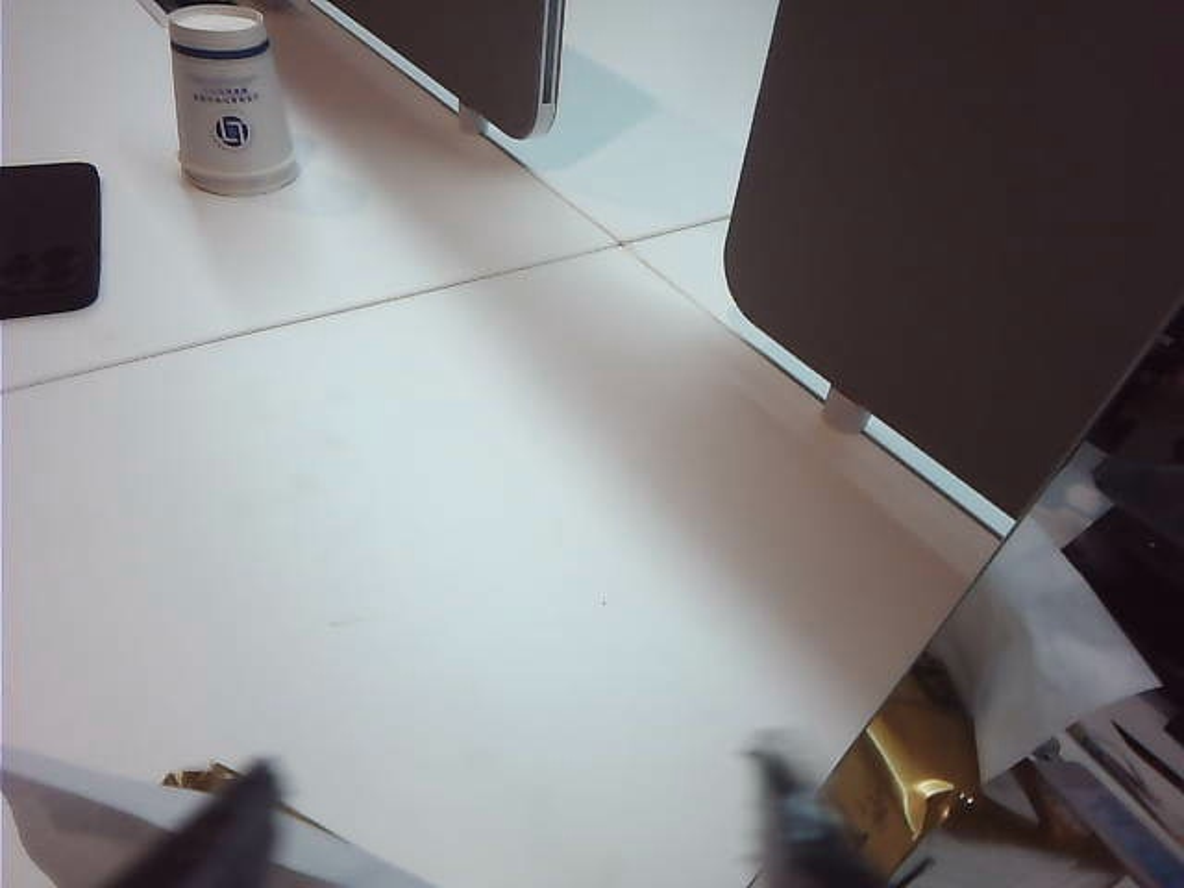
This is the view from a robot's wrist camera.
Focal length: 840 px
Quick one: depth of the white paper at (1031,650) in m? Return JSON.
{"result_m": 0.17}
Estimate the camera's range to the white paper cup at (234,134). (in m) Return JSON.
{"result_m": 0.51}
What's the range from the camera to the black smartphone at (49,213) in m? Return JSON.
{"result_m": 0.47}
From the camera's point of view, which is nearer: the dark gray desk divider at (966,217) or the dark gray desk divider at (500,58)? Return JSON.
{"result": "dark gray desk divider at (966,217)"}
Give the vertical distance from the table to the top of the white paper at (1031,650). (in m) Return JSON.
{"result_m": 0.14}
